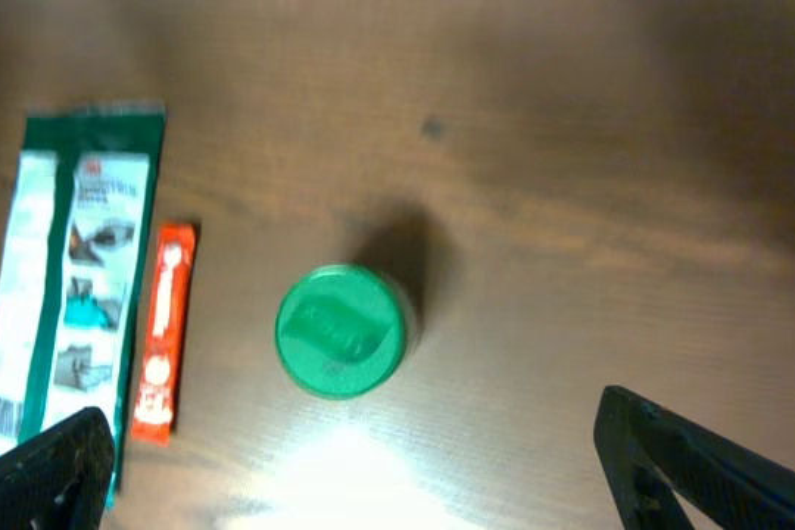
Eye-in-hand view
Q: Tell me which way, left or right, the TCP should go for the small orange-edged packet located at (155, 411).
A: left
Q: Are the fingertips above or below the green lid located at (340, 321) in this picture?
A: below
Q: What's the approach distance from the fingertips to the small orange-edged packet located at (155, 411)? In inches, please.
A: 7.6 inches
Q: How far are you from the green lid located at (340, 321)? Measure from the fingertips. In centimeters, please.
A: 14.1 centimeters
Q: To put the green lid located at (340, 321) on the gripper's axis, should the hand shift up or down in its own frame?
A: down
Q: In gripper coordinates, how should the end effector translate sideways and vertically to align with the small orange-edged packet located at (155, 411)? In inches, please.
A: 5.3 inches to the left, 6.6 inches down
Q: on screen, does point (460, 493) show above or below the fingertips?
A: below
